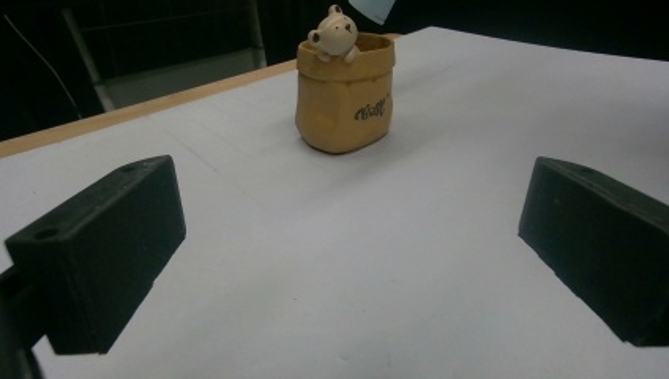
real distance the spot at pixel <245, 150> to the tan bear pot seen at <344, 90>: 0.100 m.
